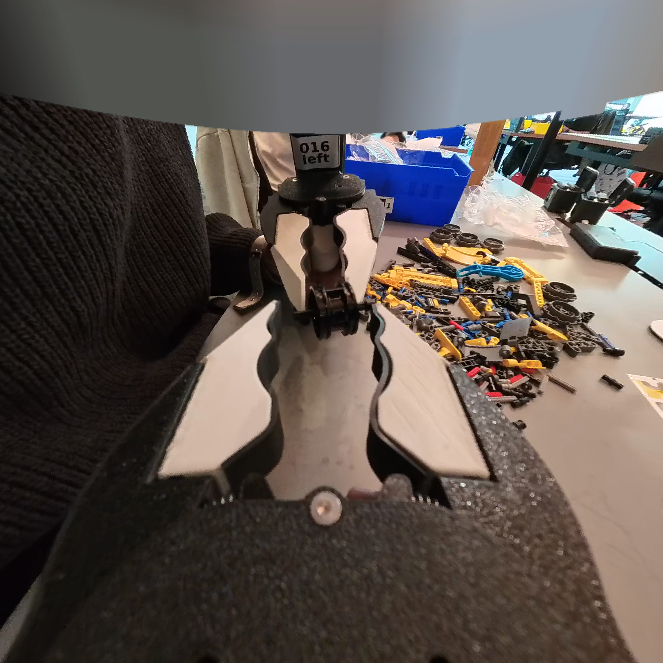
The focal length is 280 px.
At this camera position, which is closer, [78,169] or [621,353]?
[78,169]

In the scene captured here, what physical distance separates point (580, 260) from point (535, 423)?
406 millimetres

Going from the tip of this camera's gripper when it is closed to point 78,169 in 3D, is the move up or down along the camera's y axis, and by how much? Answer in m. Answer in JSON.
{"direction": "up", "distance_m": 0.063}

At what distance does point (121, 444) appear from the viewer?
0.07 meters

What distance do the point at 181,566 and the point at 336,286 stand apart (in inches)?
5.03

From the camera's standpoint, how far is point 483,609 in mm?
41

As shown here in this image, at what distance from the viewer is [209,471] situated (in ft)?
0.20

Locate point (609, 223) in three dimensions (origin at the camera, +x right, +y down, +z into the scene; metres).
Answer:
(0.618, -0.239, 0.618)

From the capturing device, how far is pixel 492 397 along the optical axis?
0.23 m

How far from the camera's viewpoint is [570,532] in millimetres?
52

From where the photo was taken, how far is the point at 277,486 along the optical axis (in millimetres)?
175

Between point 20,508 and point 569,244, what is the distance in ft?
2.44

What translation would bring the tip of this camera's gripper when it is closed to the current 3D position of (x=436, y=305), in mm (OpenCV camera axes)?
(124, -16, 176)

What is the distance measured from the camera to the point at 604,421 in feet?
0.74

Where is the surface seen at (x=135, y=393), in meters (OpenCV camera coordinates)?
(-0.132, 0.041, 0.187)

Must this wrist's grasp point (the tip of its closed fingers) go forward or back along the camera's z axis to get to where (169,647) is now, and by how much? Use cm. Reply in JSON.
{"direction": "back", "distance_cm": 11.5}

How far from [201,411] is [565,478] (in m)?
0.24

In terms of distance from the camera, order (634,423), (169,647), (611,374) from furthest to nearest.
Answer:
1. (611,374)
2. (634,423)
3. (169,647)

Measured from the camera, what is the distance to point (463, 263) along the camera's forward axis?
1.395 ft

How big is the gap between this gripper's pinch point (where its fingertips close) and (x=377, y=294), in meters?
0.20

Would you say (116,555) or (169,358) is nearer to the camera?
(116,555)

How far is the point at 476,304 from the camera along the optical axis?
0.33 m

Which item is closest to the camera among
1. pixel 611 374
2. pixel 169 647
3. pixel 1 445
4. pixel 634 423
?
pixel 169 647

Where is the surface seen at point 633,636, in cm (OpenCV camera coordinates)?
(14.3, 14.5, 13.2)

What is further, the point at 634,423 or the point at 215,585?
the point at 634,423

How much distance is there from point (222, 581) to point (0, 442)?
0.490 feet

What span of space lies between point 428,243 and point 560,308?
0.695 feet
